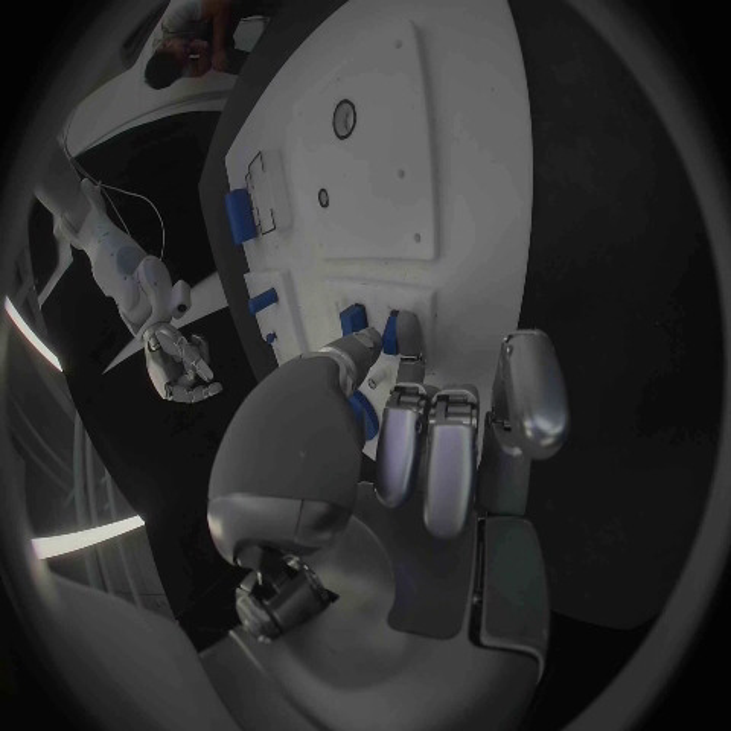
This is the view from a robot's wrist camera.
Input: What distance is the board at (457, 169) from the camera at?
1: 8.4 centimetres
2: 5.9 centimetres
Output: 1
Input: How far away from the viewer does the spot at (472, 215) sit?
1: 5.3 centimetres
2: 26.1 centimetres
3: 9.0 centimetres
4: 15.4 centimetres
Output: 3
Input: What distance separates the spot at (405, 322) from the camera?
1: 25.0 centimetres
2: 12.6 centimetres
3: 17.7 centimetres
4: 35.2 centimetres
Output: 2
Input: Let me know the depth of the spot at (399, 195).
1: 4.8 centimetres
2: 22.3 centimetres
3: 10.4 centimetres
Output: 3
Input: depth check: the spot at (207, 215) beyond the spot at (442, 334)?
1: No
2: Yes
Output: 2
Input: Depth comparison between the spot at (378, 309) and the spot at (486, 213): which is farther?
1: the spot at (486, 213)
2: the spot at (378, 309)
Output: 2
